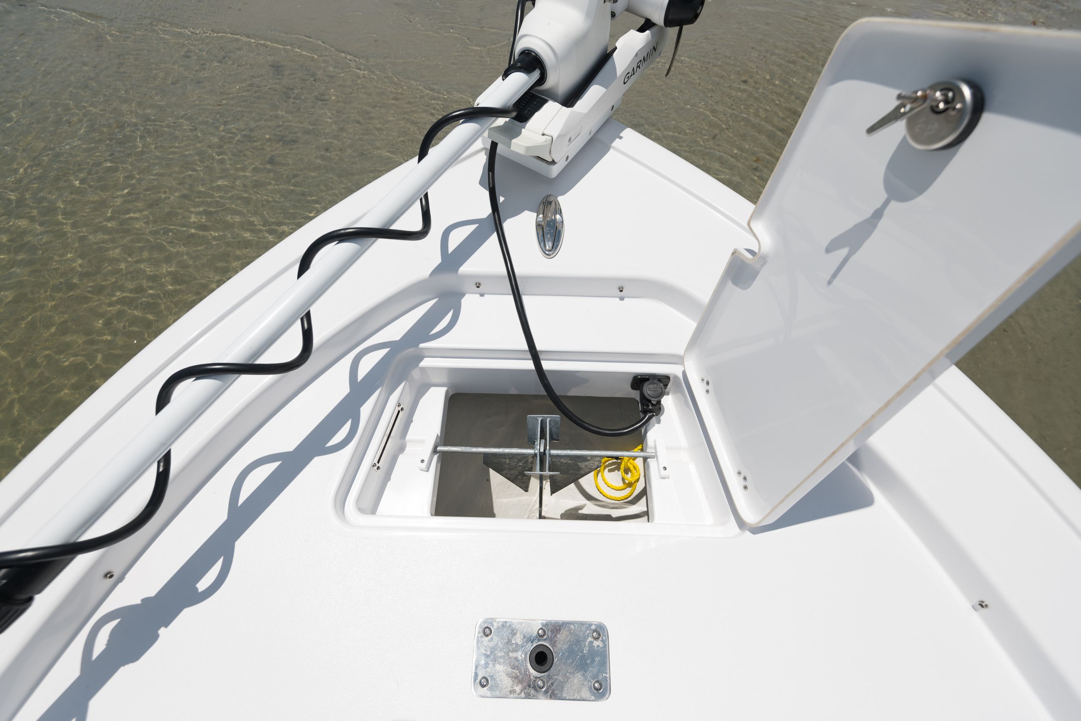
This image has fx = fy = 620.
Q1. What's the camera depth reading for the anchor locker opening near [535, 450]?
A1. 1.006m.

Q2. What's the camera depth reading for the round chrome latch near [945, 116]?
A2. 0.552m.

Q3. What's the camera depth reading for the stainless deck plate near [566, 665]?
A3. 0.755m.

